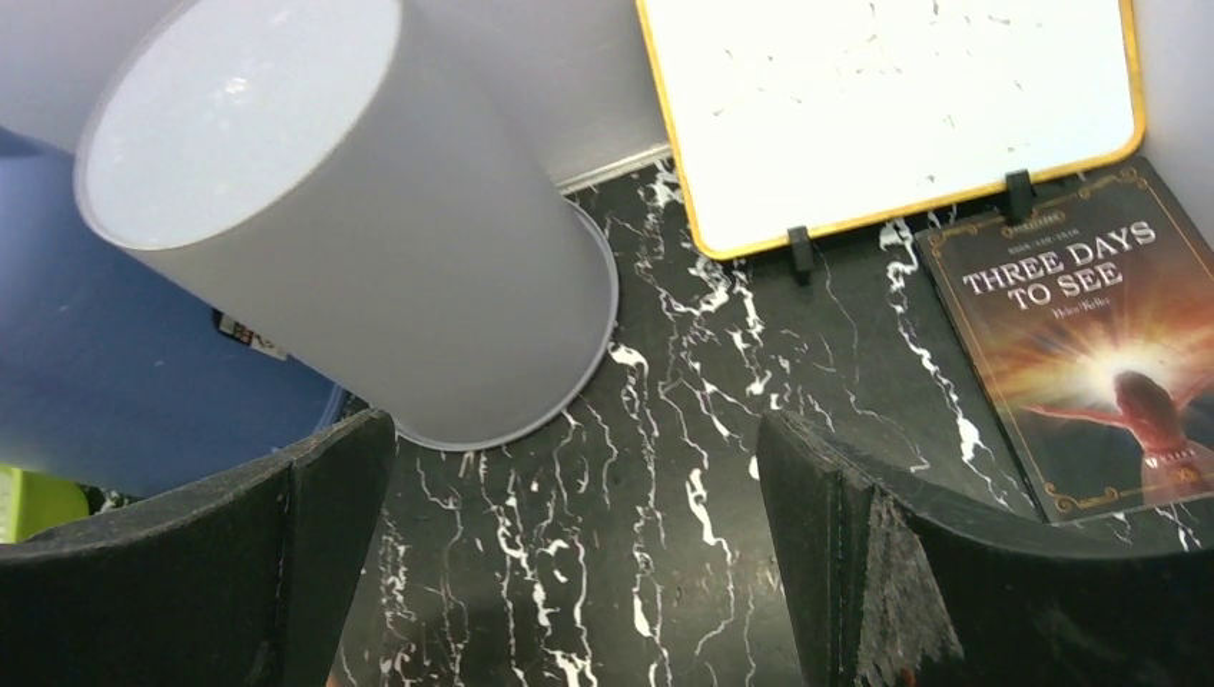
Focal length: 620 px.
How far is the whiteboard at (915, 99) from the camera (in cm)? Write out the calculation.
Real size ≈ 30.5 cm
Edges: (667, 131), (1137, 71)
Size in pixels = √((1137 - 667)² + (131 - 71)²) = 474 px
Distance from the camera = focal length · real size / size in pixels = 620 · 30.5 / 474 = 39.9 cm
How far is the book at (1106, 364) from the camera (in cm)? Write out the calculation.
Real size ≈ 20.7 cm
Edges: (1048, 198), (1157, 507)
Size in pixels = √((1157 - 1048)² + (507 - 198)²) = 328 px
Distance from the camera = focal length · real size / size in pixels = 620 · 20.7 / 328 = 39.1 cm
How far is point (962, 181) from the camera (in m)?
0.426
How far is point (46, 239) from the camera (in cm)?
35.7
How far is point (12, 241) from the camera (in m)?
0.346
